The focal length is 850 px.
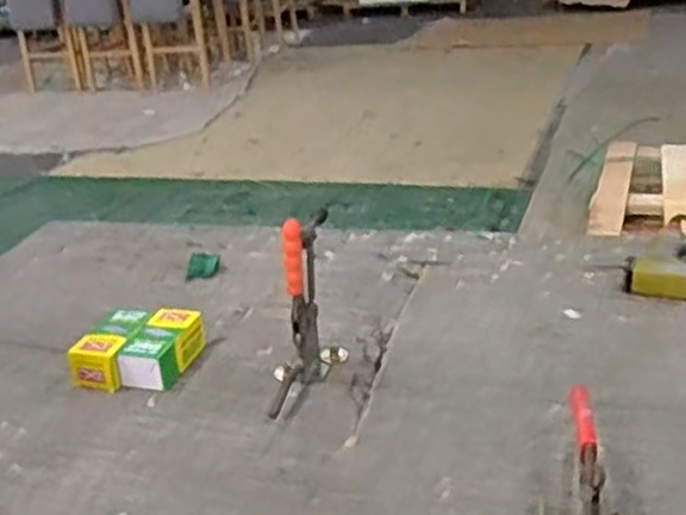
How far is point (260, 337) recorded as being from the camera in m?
1.16

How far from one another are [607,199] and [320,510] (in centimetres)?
196.9

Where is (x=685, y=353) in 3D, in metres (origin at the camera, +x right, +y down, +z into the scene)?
(0.411, 0.115, 1.039)

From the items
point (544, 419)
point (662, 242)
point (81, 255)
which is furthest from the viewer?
point (81, 255)

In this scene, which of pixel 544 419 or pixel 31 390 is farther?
pixel 31 390

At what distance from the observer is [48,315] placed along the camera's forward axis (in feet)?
4.07

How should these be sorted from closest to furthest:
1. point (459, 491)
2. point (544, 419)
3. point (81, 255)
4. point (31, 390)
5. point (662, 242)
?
point (459, 491), point (544, 419), point (31, 390), point (662, 242), point (81, 255)

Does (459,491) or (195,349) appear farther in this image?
(195,349)

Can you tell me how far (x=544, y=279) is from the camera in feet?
4.08

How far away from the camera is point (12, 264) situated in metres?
1.45

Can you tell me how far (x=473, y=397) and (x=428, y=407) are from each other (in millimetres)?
56

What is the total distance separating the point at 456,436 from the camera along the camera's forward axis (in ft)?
3.04

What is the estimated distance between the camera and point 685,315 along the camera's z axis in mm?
1115

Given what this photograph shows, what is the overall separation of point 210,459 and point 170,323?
9.23 inches

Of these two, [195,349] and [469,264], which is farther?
[469,264]

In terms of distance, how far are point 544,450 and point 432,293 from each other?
1.247 ft

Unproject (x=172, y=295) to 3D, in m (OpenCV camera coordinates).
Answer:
(-0.264, 0.058, 1.301)

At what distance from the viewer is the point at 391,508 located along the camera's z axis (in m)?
0.83

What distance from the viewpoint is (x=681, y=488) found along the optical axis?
82.9 cm

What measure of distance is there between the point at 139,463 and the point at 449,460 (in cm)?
34.0

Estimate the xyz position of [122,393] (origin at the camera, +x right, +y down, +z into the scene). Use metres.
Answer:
(-0.276, 0.170, 1.048)

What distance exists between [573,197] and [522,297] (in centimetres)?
172.2

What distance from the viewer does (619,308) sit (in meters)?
1.15
